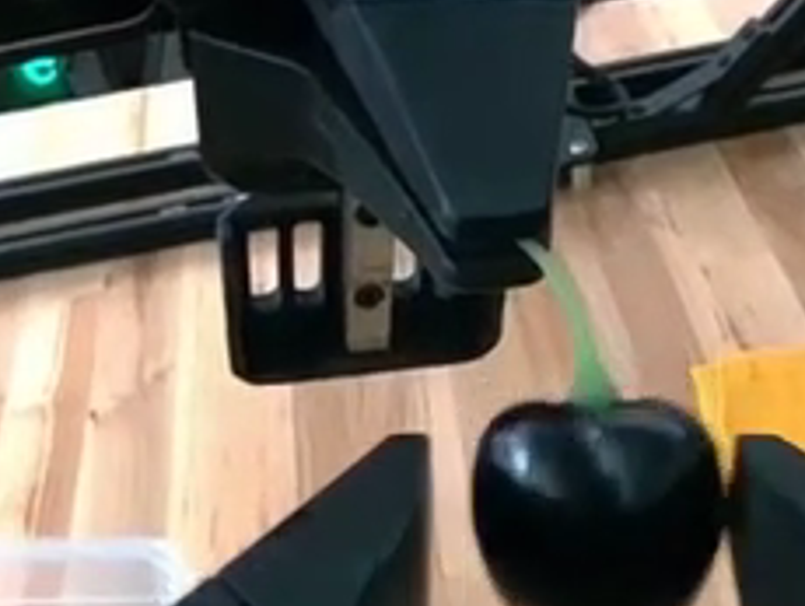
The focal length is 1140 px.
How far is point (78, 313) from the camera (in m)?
0.613
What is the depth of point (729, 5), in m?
0.778
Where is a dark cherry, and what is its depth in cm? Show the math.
Position in the image: (596, 474)
Opposite edges: (477, 527), (719, 527)
Size in the image = 719 - 477 = 242 px
True size ≈ 2.1 cm
Distance = focal length · true size / size in the image = 1140 · 2.1 / 242 = 9.9 cm
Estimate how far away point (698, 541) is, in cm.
9.8
